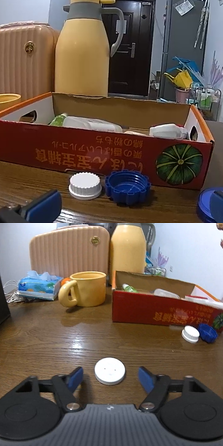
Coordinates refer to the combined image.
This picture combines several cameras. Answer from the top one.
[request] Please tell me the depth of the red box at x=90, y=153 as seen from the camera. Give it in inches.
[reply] 11.5 in.
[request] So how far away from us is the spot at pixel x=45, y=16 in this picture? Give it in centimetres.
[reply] 262.5 cm.
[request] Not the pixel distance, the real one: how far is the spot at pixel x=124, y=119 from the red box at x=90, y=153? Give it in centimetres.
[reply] 22.5 cm.
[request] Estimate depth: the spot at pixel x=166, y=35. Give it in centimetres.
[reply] 287.2 cm.
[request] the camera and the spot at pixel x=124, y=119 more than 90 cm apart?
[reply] No.
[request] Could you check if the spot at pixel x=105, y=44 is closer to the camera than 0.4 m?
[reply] No.
